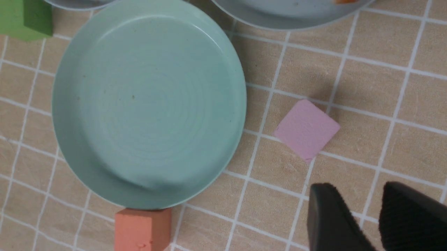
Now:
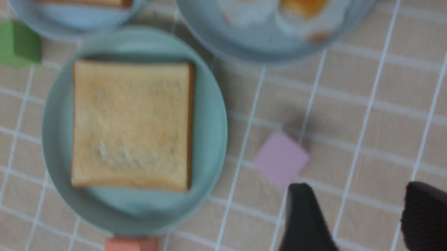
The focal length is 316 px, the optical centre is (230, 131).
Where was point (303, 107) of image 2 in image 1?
[332, 76]
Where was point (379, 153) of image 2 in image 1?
[417, 126]
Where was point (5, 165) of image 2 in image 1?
[17, 138]
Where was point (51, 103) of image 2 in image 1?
[63, 72]
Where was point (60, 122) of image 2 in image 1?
[72, 93]
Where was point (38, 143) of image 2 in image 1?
[49, 116]
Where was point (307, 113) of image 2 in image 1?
[336, 81]
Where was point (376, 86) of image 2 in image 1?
[415, 51]
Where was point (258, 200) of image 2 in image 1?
[280, 177]
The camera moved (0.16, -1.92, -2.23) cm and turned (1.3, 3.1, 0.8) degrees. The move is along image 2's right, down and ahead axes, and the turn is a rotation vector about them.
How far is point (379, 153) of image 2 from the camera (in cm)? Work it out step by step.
Match in image 1: (417, 126)
Lens distortion: small
Corrected for the turn = (417, 126) rotated by (-1.3, -3.1, -0.8) degrees = (395, 131)
Parallax in y = 131 − 153 = -22 px
Pixels from centre = 131 − 131 = 0 px
Depth = (focal length × move down − pixels from centre × move ahead) ÷ parallax = (316 × (-1.92) − 0 × (-2.23)) ÷ (-22) = (-606.72 − 0) ÷ (-22) = -606.72 ÷ (-22) = 27.6 cm
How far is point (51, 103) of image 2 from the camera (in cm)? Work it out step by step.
Match in image 1: (63, 72)
Lens distortion: small
Corrected for the turn = (63, 72) rotated by (-1.3, -3.1, -0.8) degrees = (40, 80)
Parallax in y = 80 − 103 = -23 px
Pixels from centre = 80 − 131 = -51 px
Depth = (focal length × move down − pixels from centre × move ahead) ÷ parallax = (316 × (-1.92) − (-51) × (-2.23)) ÷ (-23) = (-606.72 − 113.73) ÷ (-23) = -720.45 ÷ (-23) = 31.3 cm
